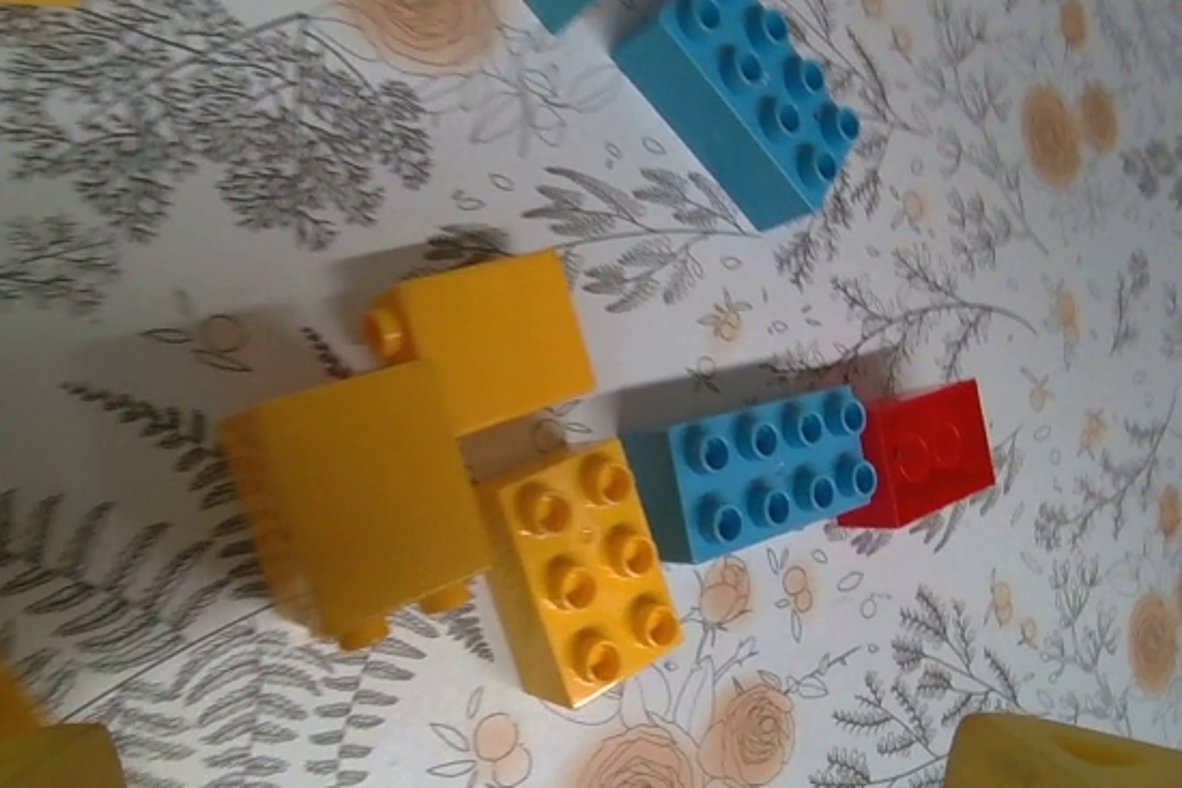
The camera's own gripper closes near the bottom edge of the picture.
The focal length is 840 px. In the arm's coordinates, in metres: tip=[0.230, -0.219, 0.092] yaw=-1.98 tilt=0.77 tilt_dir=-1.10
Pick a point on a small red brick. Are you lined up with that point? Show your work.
Small red brick: at (923, 454)
Going straight down, the gripper lands at: (319, 670)
Gap right in the picture ≈ 0.159 m
Gap up in the picture ≈ 0.046 m
Picture right, in the arm's axes = (cos(yaw), sin(yaw)) = (cos(-1.98), sin(-1.98)) = (-0.398, -0.917)
Picture up, in the arm's axes = (-sin(yaw), cos(yaw)) = (0.917, -0.398)
Move = gap right · picture right + gap up · picture up = 0.159 · (-0.398, -0.917) + 0.046 · (0.917, -0.398) = (-0.021, -0.164) m
Goal = tip + move = (0.230, -0.219) + (-0.021, -0.164) = (0.209, -0.383) m
Distance to move = √((-0.021)² + (-0.164)²) = 0.165 m
Lined up (within 0.02 m)? 0.165 ≥ 0.02, so no
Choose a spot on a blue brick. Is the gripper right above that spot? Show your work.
Blue brick: at (755, 471)
Going straight down, the gripper lands at: (319, 670)
Gap right in the picture ≈ 0.098 m
Gap up in the picture ≈ 0.039 m
Picture right, in the arm's axes = (cos(yaw), sin(yaw)) = (cos(-1.98), sin(-1.98)) = (-0.398, -0.917)
Picture up, in the arm's axes = (-sin(yaw), cos(yaw)) = (0.917, -0.398)
Move = gap right · picture right + gap up · picture up = 0.098 · (-0.398, -0.917) + 0.039 · (0.917, -0.398) = (-0.003, -0.105) m
Goal = tip + move = (0.230, -0.219) + (-0.003, -0.105) = (0.227, -0.324) m
Distance to move = √((-0.003)² + (-0.105)²) = 0.105 m
Lined up (within 0.02 m)? 0.105 ≥ 0.02, so no
